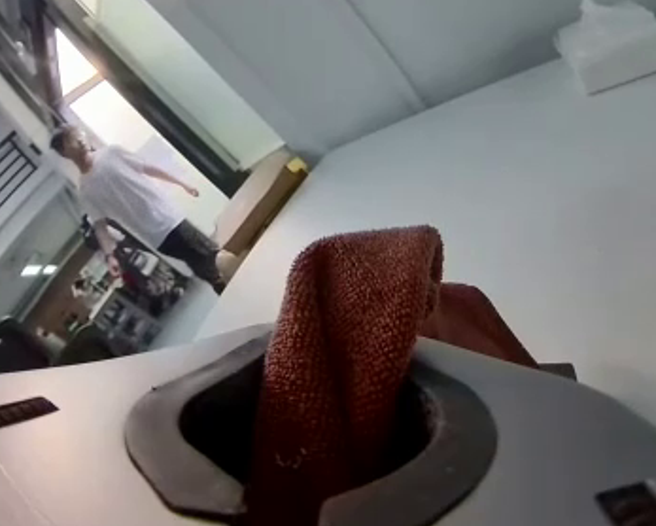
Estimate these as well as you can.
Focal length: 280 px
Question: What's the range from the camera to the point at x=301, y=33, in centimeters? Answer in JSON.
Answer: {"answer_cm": 42.7}

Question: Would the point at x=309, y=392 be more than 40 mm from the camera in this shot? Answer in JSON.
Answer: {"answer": true}

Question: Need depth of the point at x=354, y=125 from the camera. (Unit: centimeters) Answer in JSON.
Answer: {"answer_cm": 58.0}

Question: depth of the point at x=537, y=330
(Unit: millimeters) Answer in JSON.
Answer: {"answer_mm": 170}

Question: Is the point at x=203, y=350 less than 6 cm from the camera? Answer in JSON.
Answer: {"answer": false}

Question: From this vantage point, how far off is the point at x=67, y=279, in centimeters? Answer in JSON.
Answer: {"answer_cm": 329.1}

